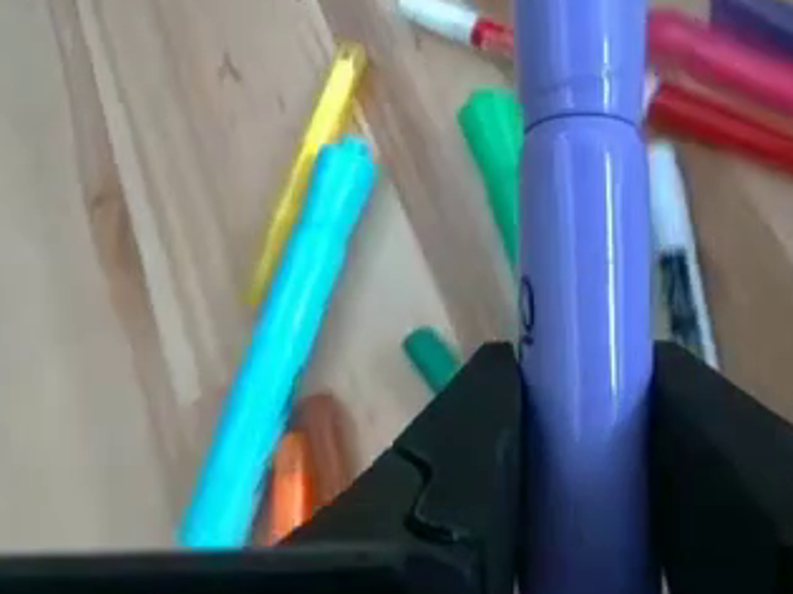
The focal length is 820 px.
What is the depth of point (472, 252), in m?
0.23
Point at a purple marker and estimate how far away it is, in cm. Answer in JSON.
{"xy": [580, 232], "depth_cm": 9.5}
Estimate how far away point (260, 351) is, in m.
0.22
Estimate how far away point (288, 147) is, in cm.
26.2
